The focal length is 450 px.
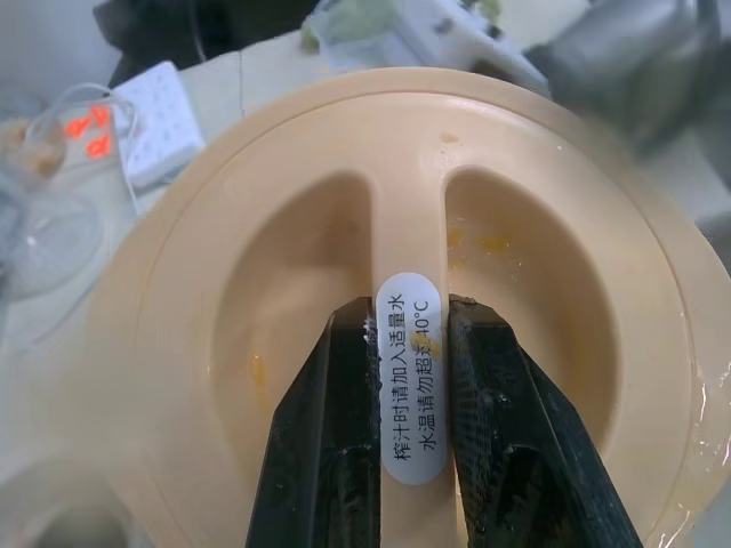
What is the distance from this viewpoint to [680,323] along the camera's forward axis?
0.10 m

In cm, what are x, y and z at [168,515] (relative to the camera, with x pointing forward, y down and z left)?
(8.8, 4.8, 3.9)

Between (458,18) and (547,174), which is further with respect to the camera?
(458,18)

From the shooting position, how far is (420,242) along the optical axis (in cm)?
9.7

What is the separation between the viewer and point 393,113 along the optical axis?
4.40 inches

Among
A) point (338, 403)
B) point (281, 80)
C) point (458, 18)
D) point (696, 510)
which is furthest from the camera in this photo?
point (281, 80)

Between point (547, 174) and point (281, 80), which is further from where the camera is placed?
point (281, 80)

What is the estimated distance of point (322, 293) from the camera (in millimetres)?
120

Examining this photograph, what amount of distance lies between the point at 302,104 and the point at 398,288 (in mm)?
56

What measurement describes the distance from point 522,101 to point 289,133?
0.199 ft

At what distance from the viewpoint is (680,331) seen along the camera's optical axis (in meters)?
0.10

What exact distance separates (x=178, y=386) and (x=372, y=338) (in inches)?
1.79

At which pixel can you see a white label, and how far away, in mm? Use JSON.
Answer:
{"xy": [409, 394], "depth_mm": 84}

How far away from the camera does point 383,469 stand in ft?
0.27

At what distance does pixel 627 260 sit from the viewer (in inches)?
4.09

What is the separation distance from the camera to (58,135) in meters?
0.53

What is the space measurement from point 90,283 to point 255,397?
0.38m

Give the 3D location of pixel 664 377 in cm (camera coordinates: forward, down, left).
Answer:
(9.6, 2.3, -6.6)
